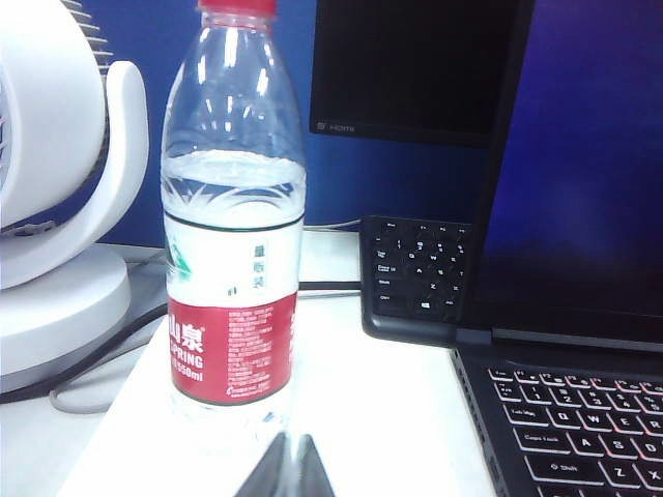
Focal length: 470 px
Would the laptop at x=557, y=354 remain out ahead of the end effector after it moves 9 cm forward?
A. Yes
B. No

A

Would the separate black keyboard at x=412, y=258 remain out ahead of the end effector after it moves 54 cm forward?
A. Yes
B. No

B

Would the white fan remain out ahead of the end effector after it moves 30 cm forward?
A. Yes
B. No

B

From the wrist camera view, is the laptop at x=557, y=354 on the gripper's left side?
A. Yes
B. No

B

Is the white fan left or right of the gripper, and by how much?
A. right by 20.8 cm
B. left by 20.8 cm

B

How far does the separate black keyboard at x=412, y=258 sit to either side of the jaws?
A. right by 7.0 cm
B. left by 7.0 cm

A

